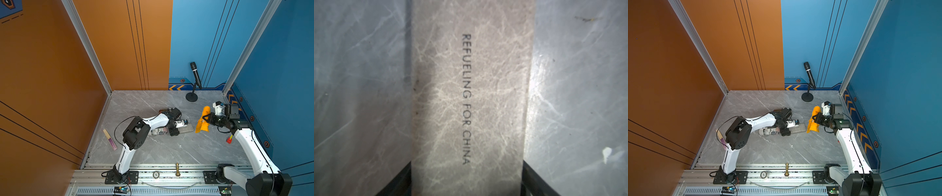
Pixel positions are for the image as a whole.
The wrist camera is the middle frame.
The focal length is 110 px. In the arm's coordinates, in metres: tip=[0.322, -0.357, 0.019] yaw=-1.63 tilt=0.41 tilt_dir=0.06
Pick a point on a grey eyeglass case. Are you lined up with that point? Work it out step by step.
Grey eyeglass case: at (492, 76)
Spot straight below the gripper: (468, 156)
Gap right in the image ~ 0.015 m
Gap up in the image ~ 0.063 m
Image right, in the arm's axes = (cos(yaw), sin(yaw)) = (cos(-1.63), sin(-1.63)) = (-0.059, -0.998)
Image up, in the arm's axes = (-sin(yaw), cos(yaw)) = (0.998, -0.059)
Move = gap right * image right + gap up * image up = 0.015 * (-0.059, -0.998) + 0.063 * (0.998, -0.059) = (0.062, -0.019) m
Goal = tip + move = (0.322, -0.357) + (0.062, -0.019) = (0.384, -0.376) m
Length of the move = sqrt(0.062**2 + (-0.019)**2) = 0.065 m
Lined up (within 0.02 m)? 0.065 >= 0.02, so no
